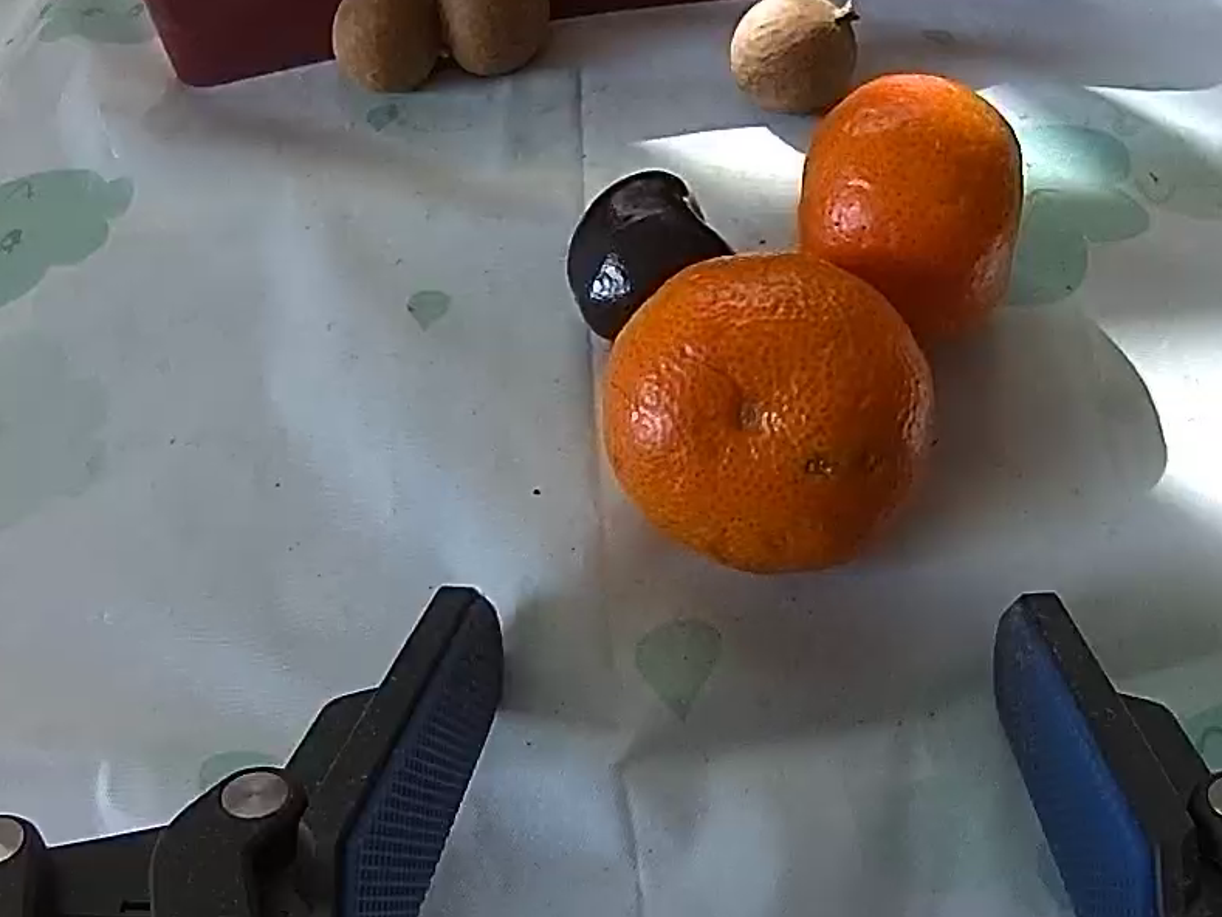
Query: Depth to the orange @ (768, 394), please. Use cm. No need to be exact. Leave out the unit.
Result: 11
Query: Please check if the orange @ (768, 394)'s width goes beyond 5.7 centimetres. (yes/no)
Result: no
